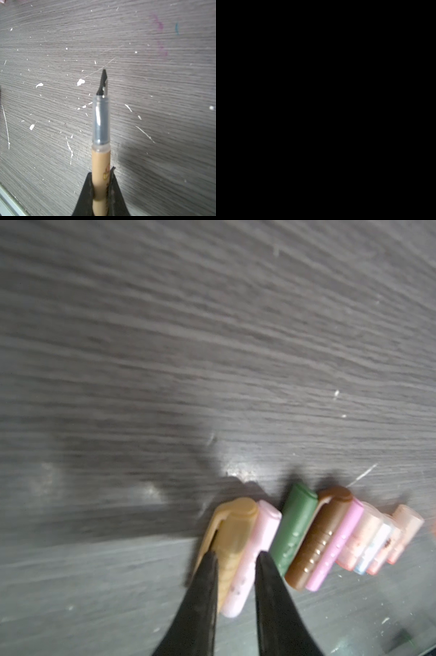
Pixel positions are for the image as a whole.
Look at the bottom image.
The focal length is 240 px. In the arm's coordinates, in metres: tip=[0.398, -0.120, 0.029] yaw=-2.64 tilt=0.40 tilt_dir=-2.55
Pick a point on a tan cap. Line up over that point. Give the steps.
Tan cap: pixel (234, 522)
Spot straight below the gripper: (227, 557)
Offset right in the image ~ 0.004 m
Offset up in the image ~ 0.015 m
Image right, in the arm's axes = (cos(yaw), sin(yaw)) = (cos(-2.64), sin(-2.64)) = (-0.877, -0.481)
Image up, in the arm's axes = (-sin(yaw), cos(yaw)) = (0.481, -0.877)
Move = offset right * image right + offset up * image up = 0.004 * (-0.877, -0.481) + 0.015 * (0.481, -0.877) = (0.004, -0.015) m
Target = tip + move = (0.398, -0.120) + (0.004, -0.015) = (0.402, -0.135) m
Distance to move = sqrt(0.004**2 + (-0.015)**2) = 0.016 m
Lined up before the move (within 0.02 m)? 0.016 < 0.02, so yes
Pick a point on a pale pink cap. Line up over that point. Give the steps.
Pale pink cap: pixel (258, 541)
Spot straight below the gripper: (227, 557)
Offset right in the image ~ 0.013 m
Offset up in the image ~ 0.003 m
Image right, in the arm's axes = (cos(yaw), sin(yaw)) = (cos(-2.64), sin(-2.64)) = (-0.877, -0.481)
Image up, in the arm's axes = (-sin(yaw), cos(yaw)) = (0.481, -0.877)
Move = offset right * image right + offset up * image up = 0.013 * (-0.877, -0.481) + 0.003 * (0.481, -0.877) = (-0.010, -0.009) m
Target = tip + move = (0.398, -0.120) + (-0.010, -0.009) = (0.388, -0.129) m
Distance to move = sqrt((-0.010)**2 + (-0.009)**2) = 0.013 m
Lined up before the move (within 0.02 m)? 0.013 < 0.02, so yes
